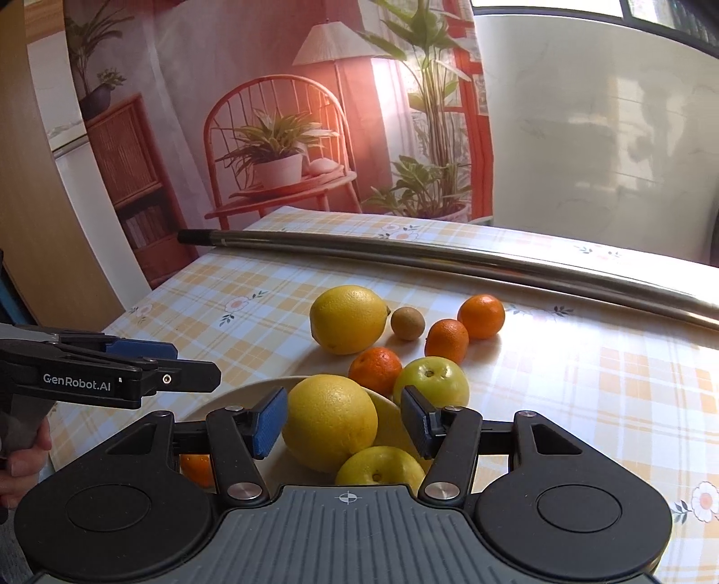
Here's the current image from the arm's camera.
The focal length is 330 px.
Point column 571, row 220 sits 110.2 cm from the camera.
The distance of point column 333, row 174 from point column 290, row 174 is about 12.7 cm.
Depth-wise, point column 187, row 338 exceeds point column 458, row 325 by 11.5 cm.
